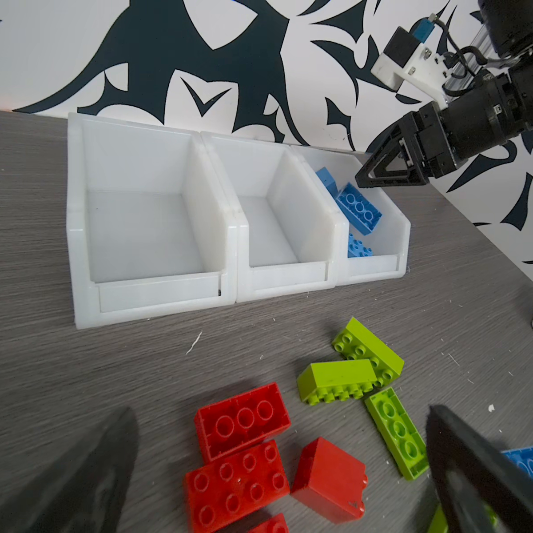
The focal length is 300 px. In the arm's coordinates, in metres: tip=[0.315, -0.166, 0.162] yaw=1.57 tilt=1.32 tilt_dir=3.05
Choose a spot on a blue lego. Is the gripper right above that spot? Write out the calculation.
Blue lego: at (363, 215)
Spot straight below the gripper: (200, 511)
Error right in the picture ≈ 0.153 m
Error up in the picture ≈ 0.288 m
Picture right, in the arm's axes = (cos(yaw), sin(yaw)) = (cos(1.57), sin(1.57)) = (0.001, 1.000)
Picture up, in the arm's axes = (-sin(yaw), cos(yaw)) = (-1.000, 0.001)
Move = error right · picture right + error up · picture up = 0.153 · (0.001, 1.000) + 0.288 · (-1.000, 0.001) = (-0.288, 0.153) m
Target = tip + move = (0.315, -0.166) + (-0.288, 0.153) = (0.027, -0.013) m
Length of the move = √((-0.288)² + 0.153²) = 0.326 m
Lined up (within 0.02 m)? 0.326 ≥ 0.02, so no
